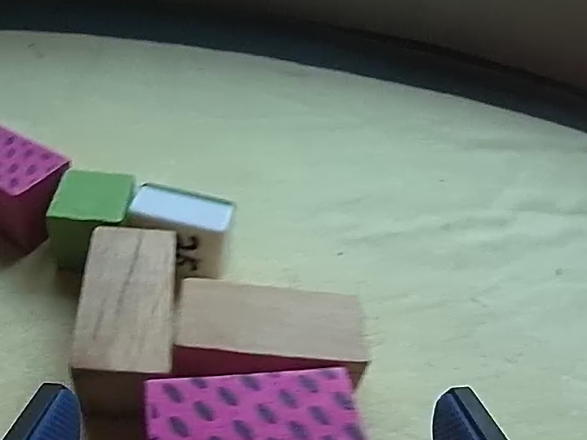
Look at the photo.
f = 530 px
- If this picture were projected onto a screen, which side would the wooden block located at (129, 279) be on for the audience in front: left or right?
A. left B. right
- A.
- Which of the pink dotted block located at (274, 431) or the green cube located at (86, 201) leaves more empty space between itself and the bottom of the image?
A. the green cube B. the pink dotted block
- A.
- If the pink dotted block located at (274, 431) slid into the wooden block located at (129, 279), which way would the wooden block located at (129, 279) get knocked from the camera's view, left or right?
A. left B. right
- A.
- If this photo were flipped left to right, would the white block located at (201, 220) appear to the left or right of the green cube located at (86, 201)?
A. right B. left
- B.
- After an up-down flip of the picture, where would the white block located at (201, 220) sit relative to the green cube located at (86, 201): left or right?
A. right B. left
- A.
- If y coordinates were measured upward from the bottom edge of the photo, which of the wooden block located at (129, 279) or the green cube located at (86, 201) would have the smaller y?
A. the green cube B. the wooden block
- B.
